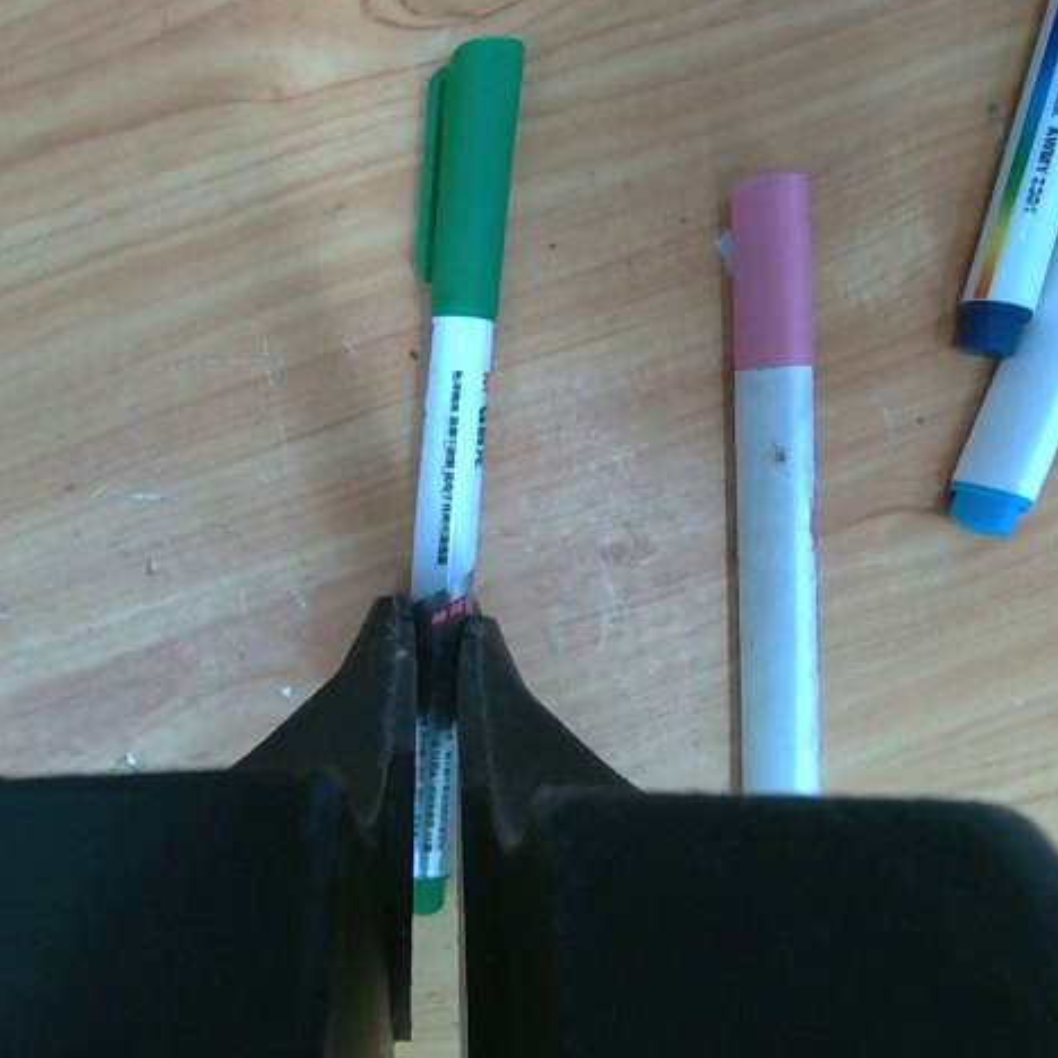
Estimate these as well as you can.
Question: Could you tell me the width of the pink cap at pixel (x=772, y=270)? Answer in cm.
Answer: Approximately 1.2 centimetres.

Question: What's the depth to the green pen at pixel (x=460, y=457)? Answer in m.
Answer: Approximately 0.138 metres.

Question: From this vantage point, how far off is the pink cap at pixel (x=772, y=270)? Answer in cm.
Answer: Approximately 14.0 centimetres.

